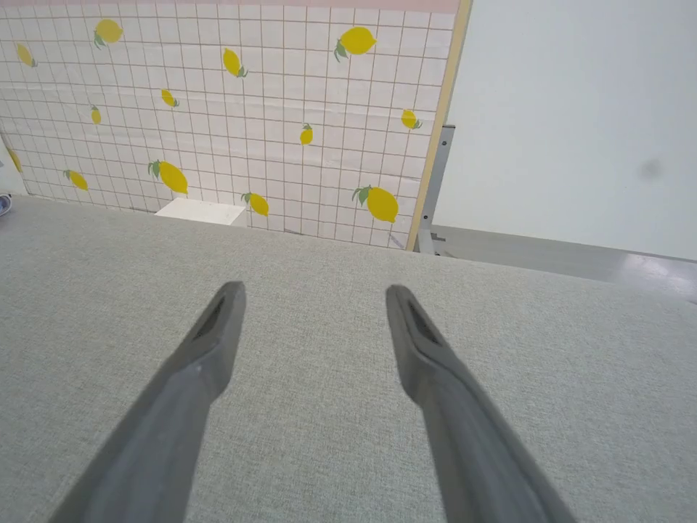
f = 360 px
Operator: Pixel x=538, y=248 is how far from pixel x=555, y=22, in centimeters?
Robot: 57.6
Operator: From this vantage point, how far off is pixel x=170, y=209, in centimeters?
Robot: 92.0
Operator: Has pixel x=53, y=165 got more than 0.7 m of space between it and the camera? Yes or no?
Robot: yes
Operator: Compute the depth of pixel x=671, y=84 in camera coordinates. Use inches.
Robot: 34.1
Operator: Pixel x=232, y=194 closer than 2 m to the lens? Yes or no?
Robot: yes
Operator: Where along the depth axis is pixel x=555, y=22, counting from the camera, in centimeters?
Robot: 82.4
